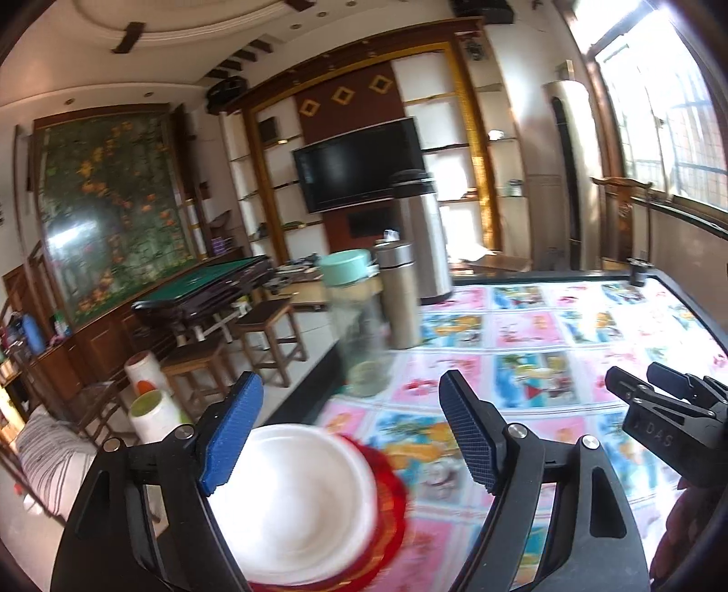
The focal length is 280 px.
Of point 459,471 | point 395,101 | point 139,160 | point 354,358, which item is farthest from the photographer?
point 139,160

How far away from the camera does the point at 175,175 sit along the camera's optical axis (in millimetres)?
2736

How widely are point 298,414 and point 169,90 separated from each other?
12.361 ft

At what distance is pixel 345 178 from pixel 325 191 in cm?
24.2

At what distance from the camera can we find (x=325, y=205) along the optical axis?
8.708ft

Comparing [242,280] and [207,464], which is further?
[242,280]

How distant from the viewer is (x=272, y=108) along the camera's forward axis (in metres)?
2.480

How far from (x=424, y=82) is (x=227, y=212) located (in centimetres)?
277.4

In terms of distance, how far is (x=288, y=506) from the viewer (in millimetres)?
199

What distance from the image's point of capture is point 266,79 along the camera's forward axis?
2.372 metres

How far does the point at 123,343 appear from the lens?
2.061 metres

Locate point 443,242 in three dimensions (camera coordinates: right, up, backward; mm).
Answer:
(222, 130, -626)

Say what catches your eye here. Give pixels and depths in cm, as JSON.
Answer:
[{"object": "red scalloped plate", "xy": [391, 510], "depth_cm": 19.5}]

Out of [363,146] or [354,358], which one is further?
[363,146]

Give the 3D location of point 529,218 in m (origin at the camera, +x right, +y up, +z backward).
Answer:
(1.513, 0.667, -1.933)

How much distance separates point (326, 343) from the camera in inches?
82.23

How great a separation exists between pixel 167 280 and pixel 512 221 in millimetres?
3473

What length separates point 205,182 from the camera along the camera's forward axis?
10.631 feet
